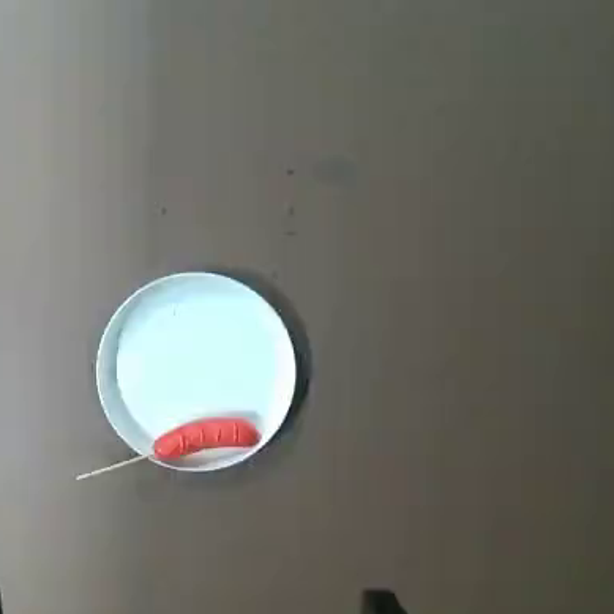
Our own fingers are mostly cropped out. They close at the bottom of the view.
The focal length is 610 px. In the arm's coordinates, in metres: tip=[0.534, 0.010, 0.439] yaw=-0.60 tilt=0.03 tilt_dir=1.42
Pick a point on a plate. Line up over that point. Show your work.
Plate: pixel (198, 338)
Spot straight below the gripper: (218, 398)
Offset right in the image ≈ -0.018 m
Offset up in the image ≈ 0.057 m
Image right, in the arm's axes = (cos(yaw), sin(yaw)) = (cos(-0.60), sin(-0.60)) = (0.825, -0.565)
Image up, in the arm's axes = (-sin(yaw), cos(yaw)) = (0.565, 0.825)
Move = offset right × image right + offset up × image up = -0.018 × (0.825, -0.565) + 0.057 × (0.565, 0.825) = (0.017, 0.057) m
Target = tip + move = (0.534, 0.010) + (0.017, 0.057) = (0.551, 0.067) m
Length of the move = √(0.017² + 0.057²) = 0.059 m
Lined up before moving (within 0.02 m)? 0.059 ≥ 0.02, so no
